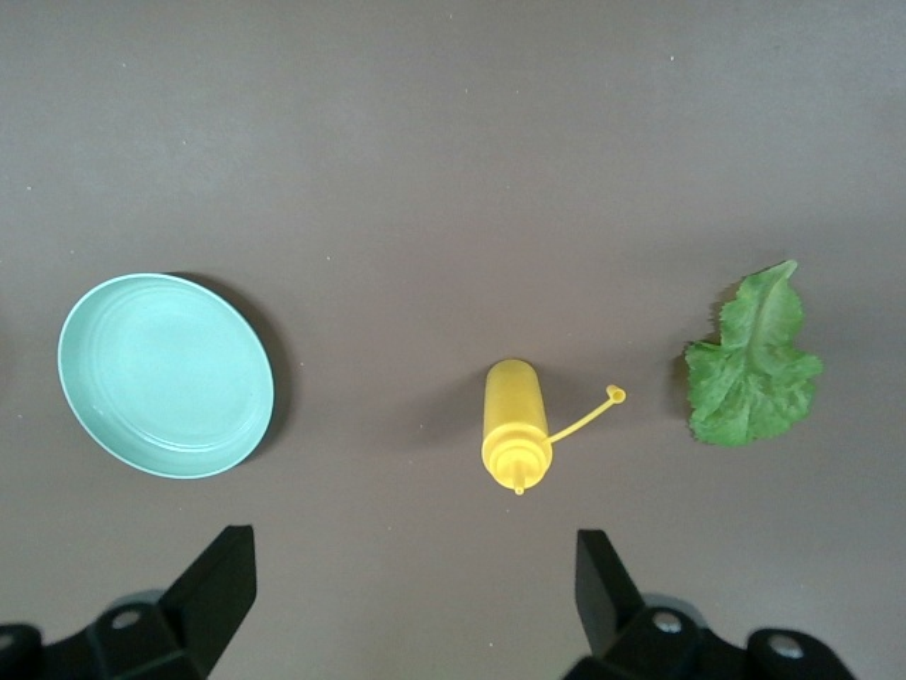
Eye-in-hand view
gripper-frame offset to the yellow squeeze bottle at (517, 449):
right 5.2 centimeters, down 3.2 centimeters, forward 18.8 centimeters
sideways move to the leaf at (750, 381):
right 27.3 centimeters
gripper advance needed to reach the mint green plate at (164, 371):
35.0 centimeters
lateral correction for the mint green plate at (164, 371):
left
